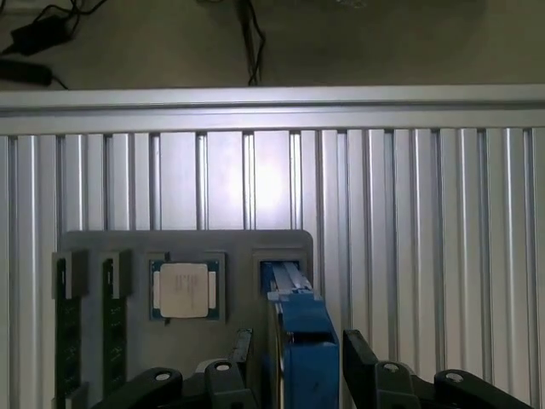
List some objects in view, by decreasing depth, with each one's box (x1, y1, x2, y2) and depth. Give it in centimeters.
1. black power adapter: [2, 15, 72, 56]; 112.1 cm
2. black power adapter: [0, 59, 54, 87]; 112.0 cm
3. gray plastic tray: [60, 230, 313, 406]; 26.9 cm
4. blue connector: [261, 262, 340, 409]; 12.0 cm

